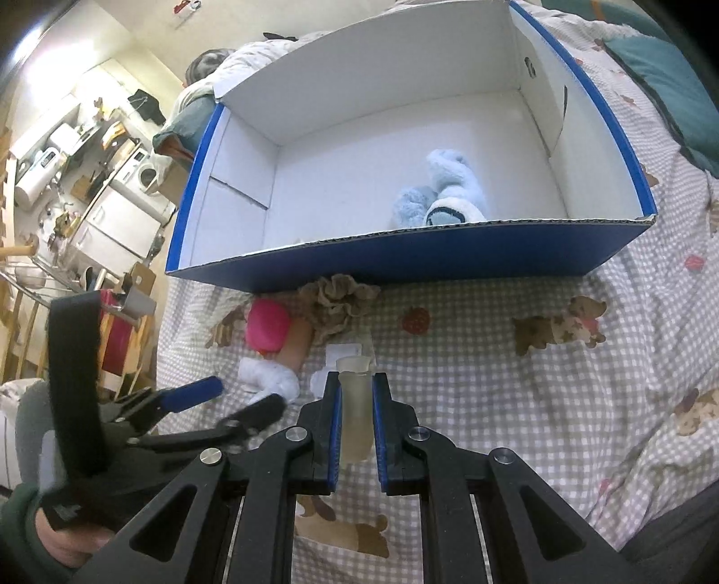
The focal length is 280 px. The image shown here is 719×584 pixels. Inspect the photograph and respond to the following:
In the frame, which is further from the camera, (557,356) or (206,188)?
(206,188)

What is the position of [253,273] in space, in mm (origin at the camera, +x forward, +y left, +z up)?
(195, 78, 28)

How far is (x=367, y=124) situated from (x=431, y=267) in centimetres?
22.1

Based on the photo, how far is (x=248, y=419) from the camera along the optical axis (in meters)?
0.145

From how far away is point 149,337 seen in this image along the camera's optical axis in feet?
4.013

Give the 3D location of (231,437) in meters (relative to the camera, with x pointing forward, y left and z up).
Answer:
(0.122, 0.065, -0.065)

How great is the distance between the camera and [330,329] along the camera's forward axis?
0.740ft

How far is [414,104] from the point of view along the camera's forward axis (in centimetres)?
24.6

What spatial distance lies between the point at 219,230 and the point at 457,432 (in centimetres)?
27.9

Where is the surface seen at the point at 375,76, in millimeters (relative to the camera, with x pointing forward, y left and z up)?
(214, -20, 248)

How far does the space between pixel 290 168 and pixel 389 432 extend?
0.342 metres

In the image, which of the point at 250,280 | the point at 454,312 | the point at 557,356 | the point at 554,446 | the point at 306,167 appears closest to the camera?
the point at 554,446

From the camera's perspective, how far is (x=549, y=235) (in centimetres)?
9.5

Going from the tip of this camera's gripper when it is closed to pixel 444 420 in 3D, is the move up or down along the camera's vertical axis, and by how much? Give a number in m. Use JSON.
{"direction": "down", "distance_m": 0.030}

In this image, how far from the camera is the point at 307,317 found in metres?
0.241

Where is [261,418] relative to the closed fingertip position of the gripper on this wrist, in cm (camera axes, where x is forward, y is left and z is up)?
(2.4, 6.0, -2.9)

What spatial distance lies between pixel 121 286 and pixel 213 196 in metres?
1.795

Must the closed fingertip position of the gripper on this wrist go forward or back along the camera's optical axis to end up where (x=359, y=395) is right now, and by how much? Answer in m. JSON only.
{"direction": "back", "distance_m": 0.019}

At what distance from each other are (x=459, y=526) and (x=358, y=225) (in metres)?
0.248

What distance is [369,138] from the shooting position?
26.7cm

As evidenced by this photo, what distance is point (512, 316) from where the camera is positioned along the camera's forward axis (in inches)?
6.79

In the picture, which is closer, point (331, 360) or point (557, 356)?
point (557, 356)

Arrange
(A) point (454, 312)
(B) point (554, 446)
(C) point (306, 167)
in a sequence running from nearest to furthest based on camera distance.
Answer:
(B) point (554, 446) < (A) point (454, 312) < (C) point (306, 167)

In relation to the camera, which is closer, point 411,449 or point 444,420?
point 411,449

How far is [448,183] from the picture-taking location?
0.170 meters

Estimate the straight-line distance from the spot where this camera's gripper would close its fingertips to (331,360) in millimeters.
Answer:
83

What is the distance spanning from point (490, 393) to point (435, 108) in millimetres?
284
